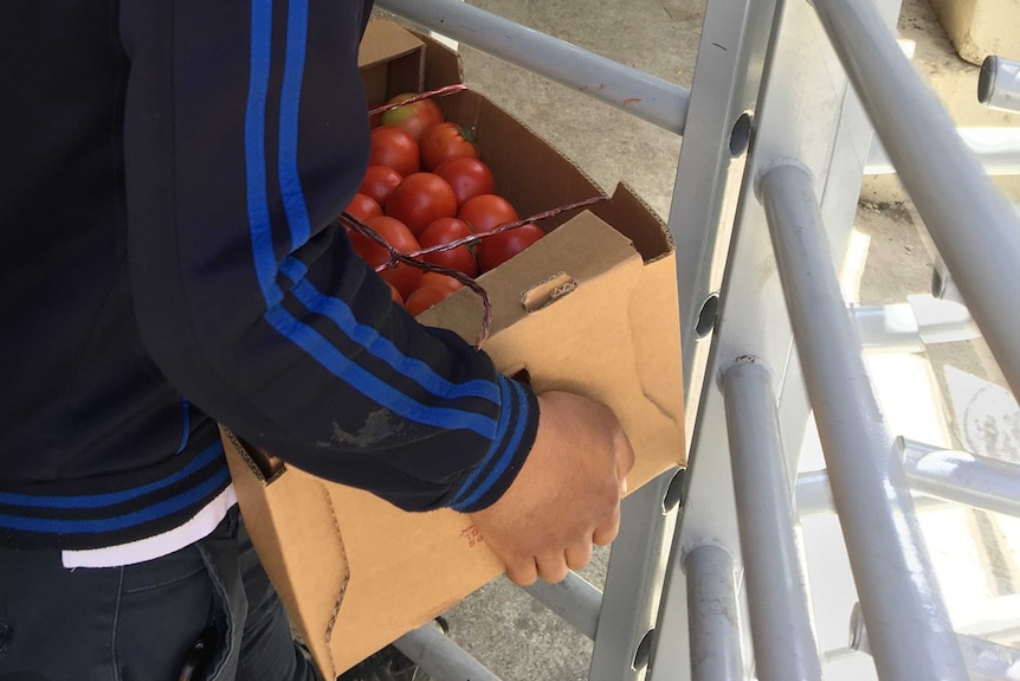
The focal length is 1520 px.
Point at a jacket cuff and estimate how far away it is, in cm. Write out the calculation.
Position in the image: (502, 449)
Edges: (472, 512), (529, 387)
Span in the image = √((529 - 472)² + (512 - 387)²) = 137 px
Physical span ≈ 8.6 cm
Distance from the camera = focal length · physical span / span in the image = 1520 · 8.6 / 137 = 95.4 cm
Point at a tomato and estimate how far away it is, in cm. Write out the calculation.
Position in the image: (381, 254)
Edges: (368, 219), (413, 289)
Span in the image = √((413 - 368)² + (289 - 219)²) = 83 px
Physical span ≈ 6.6 cm
Distance from the camera = focal length · physical span / span in the image = 1520 · 6.6 / 83 = 120.9 cm
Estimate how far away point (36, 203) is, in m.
0.880
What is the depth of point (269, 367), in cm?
82.4
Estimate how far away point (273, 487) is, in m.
0.920
